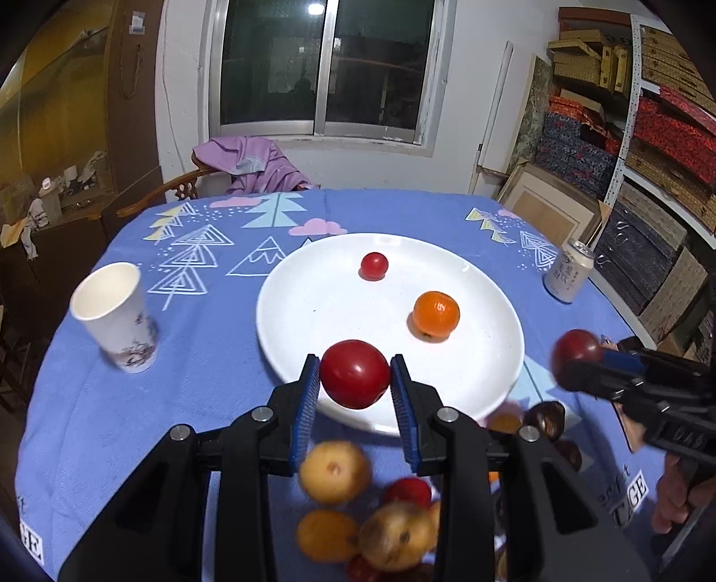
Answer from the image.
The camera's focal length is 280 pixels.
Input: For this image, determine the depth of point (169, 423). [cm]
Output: 16cm.
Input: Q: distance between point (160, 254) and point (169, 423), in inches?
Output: 11in.
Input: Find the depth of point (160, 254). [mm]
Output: 329mm.
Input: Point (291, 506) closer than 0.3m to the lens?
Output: Yes.
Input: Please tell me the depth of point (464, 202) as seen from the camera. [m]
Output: 0.58m.
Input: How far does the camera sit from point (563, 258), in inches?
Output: 13in.
